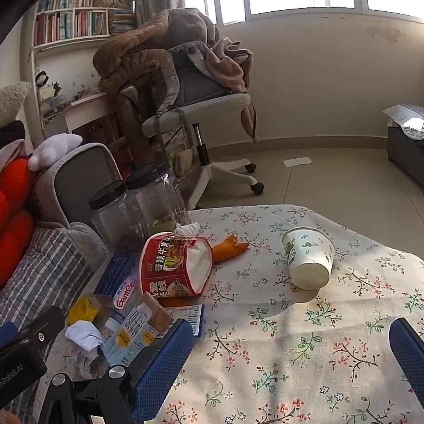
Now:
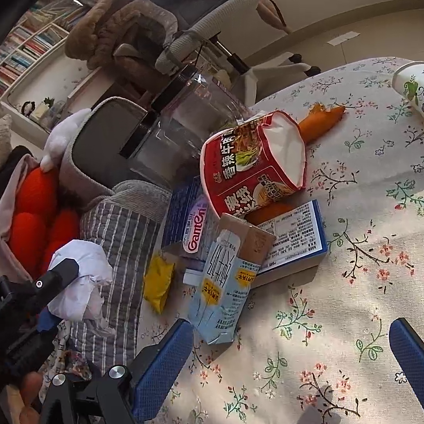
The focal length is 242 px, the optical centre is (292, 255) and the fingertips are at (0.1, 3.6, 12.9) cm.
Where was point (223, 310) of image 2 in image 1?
[129, 352]
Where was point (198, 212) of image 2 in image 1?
[130, 283]
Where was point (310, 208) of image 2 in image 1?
[199, 309]
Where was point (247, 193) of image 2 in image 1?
[164, 285]
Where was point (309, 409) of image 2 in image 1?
out of view
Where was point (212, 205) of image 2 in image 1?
[140, 283]
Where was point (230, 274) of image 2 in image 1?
[140, 331]
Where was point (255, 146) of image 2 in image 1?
[179, 257]
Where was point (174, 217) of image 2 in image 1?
[109, 276]
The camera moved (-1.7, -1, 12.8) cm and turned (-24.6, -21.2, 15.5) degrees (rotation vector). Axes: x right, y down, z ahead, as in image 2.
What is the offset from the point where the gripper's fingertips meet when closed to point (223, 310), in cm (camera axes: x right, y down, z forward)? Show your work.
In image 1: (129, 352)
Lens distortion: too large to triangulate
Estimated depth ≈ 20.3 cm
Right of the camera ≈ -6.1 cm
Down from the camera ≈ 4.9 cm
From the fingertips = (right, down, depth) - fingertips = (-6.1, 4.9, 20.3) - (0.1, 3.6, 12.9) = (-6.2, 1.3, 7.4) cm
Between the fingers? no
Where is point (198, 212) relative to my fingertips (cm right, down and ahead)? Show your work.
In image 1: (130, 283)
Lens distortion: too large to triangulate
Estimated depth ≈ 24.3 cm
Right of the camera ≈ -10.0 cm
Down from the camera ≈ -4.6 cm
From the fingertips = (right, down, depth) - fingertips = (-10.0, -4.6, 24.3) - (0.1, 3.6, 12.9) = (-10.1, -8.2, 11.4) cm
Between the fingers? no
